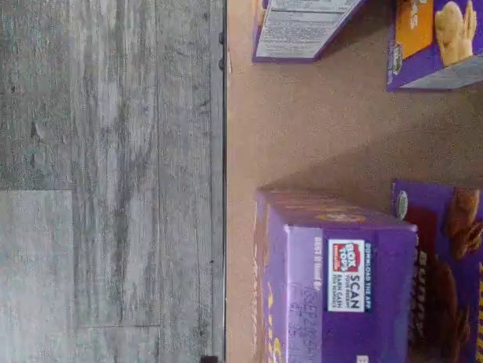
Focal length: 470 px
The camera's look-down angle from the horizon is 87 deg.
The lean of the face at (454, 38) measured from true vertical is 1 deg.
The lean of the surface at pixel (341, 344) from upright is 86 deg.
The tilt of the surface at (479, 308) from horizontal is 88 deg.
